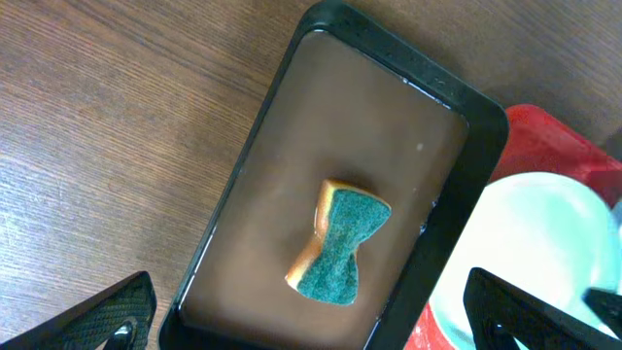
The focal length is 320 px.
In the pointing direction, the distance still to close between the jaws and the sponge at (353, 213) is 130 mm.
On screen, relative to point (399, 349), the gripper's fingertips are higher.
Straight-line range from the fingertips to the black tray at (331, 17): 198 mm.
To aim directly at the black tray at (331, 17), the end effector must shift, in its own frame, up.
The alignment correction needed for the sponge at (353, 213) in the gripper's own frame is 30 mm to the right and 58 mm down.
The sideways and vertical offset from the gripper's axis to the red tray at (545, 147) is 233 mm to the right and 40 mm down.
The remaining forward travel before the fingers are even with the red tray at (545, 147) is 223 mm.
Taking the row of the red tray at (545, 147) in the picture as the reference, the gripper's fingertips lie below it.
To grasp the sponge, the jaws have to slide right.
